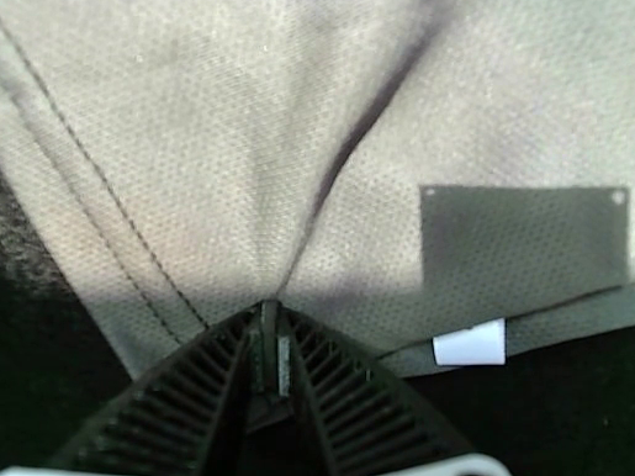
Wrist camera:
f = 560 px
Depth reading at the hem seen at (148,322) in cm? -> 12.7
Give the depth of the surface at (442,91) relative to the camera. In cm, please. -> 12.0
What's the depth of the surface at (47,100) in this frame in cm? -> 12.2
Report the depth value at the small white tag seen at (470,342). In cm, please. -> 13.0
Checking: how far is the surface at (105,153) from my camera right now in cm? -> 12.2
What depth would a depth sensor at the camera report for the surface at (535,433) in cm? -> 14.3
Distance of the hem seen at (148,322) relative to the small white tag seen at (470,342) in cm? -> 7.3
